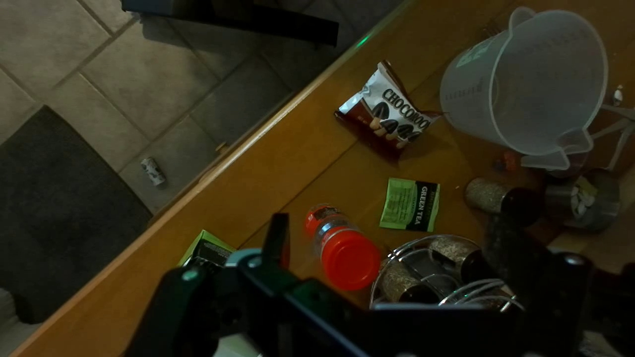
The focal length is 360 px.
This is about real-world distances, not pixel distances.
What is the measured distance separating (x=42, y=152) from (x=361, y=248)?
51.57 inches

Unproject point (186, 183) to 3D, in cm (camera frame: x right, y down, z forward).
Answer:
(-47.6, 0.9, 129.6)

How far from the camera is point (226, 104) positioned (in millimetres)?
1272

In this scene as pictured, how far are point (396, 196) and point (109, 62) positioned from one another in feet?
3.748

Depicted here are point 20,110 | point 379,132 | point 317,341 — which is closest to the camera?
point 317,341

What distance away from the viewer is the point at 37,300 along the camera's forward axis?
1.288 m

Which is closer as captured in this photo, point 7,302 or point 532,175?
point 532,175

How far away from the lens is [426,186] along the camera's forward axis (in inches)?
18.84

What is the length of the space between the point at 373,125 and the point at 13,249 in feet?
4.672

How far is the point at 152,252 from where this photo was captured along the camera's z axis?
0.427 metres

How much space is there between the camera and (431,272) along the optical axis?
18.66 inches

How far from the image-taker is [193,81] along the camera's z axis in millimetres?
1241

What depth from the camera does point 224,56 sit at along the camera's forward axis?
1.244 meters

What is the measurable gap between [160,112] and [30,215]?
1.863ft

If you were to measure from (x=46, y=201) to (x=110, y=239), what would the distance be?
23.9 centimetres

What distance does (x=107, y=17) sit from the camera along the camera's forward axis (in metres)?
1.167

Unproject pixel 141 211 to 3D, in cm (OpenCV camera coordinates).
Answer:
(-63.1, 10.7, 128.8)

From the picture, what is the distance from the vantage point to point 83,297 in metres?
0.425

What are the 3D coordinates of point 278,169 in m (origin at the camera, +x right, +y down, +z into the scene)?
(-0.050, -0.014, 0.436)

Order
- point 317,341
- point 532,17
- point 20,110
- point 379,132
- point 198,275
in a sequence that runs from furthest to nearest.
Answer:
1. point 20,110
2. point 379,132
3. point 532,17
4. point 198,275
5. point 317,341

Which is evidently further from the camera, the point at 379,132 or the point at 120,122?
the point at 120,122

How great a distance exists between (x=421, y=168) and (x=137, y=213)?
113.3 centimetres

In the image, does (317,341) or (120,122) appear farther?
(120,122)
